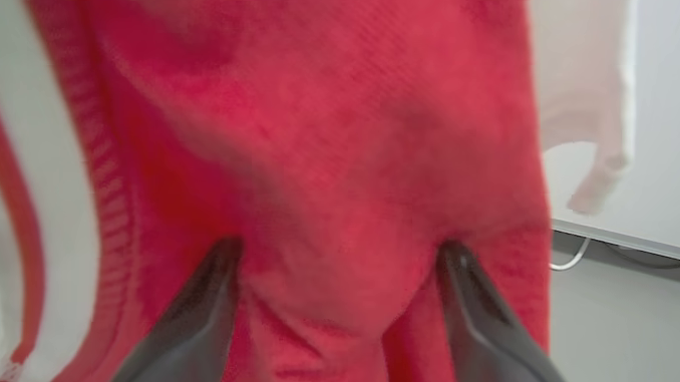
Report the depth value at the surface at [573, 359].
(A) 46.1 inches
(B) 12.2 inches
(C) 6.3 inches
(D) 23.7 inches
(D) 23.7 inches
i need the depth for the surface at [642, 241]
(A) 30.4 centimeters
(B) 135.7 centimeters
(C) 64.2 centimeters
(C) 64.2 centimeters
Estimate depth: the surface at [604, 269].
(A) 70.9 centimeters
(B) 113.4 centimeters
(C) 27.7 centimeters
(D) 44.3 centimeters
(A) 70.9 centimeters
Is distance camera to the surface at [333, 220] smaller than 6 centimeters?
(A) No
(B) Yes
(A) No
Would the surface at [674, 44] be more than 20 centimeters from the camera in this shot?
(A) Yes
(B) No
(A) Yes
